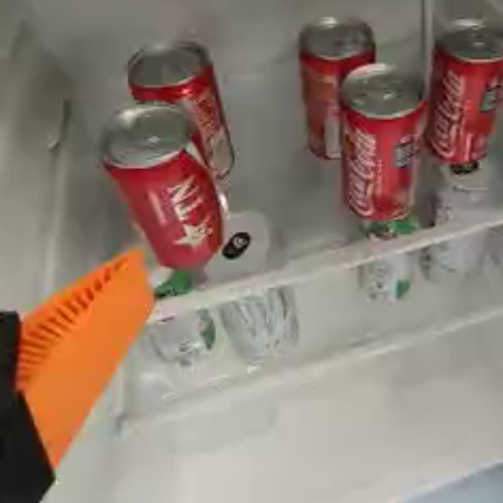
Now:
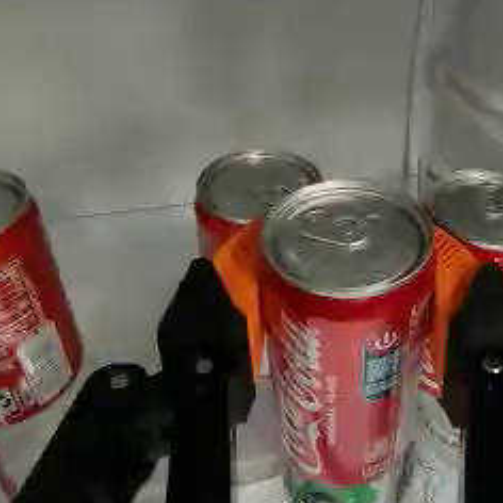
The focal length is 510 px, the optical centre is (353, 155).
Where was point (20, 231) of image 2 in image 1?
[207, 73]
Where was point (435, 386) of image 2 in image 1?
[446, 153]
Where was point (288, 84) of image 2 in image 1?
out of view
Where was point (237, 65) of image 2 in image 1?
out of view
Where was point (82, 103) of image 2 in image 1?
out of view
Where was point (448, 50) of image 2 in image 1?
out of view
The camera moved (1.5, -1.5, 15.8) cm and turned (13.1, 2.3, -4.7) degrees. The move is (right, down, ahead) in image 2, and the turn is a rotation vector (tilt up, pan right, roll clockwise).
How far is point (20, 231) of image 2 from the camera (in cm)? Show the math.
In image 1: (207, 73)
Lens distortion: small
Corrected for the turn = (207, 73) rotated by (-13.1, -2.3, 4.7) degrees = (189, 177)
Parallax in x = 189 - 20 = 169 px
Pixels from centre = 189 - 353 = -164 px
Depth = (focal length * move right - pixels from centre * move ahead) / parallax = (510 * 1.5 - (-164) * 15.8) / 169 = (765 - (-2591.2)) / 169 = 3356.2 / 169 = 19.9 cm
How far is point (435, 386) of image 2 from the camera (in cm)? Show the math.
In image 1: (446, 153)
Lens distortion: small
Corrected for the turn = (446, 153) rotated by (-13.1, -2.3, 4.7) degrees = (422, 278)
Parallax in y = 278 - 386 = -108 px
Pixels from centre = 278 - 155 = 123 px
Depth = (focal length * move down - pixels from centre * move ahead) / parallax = (510 * (-1.5) - 123 * 15.8) / (-108) = (-765 - 1943.4) / (-108) = -2708.4 / (-108) = 25.1 cm
